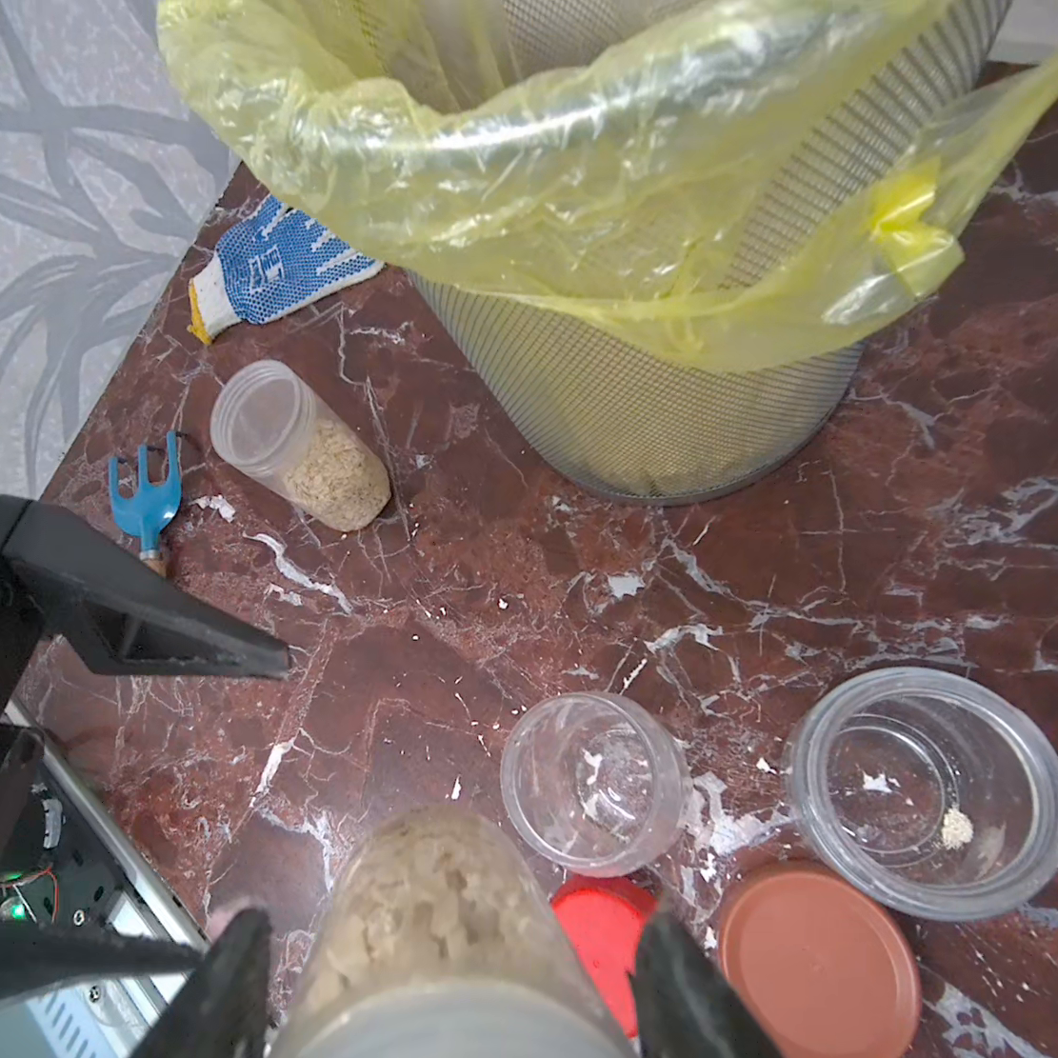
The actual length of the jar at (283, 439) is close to 13 cm.
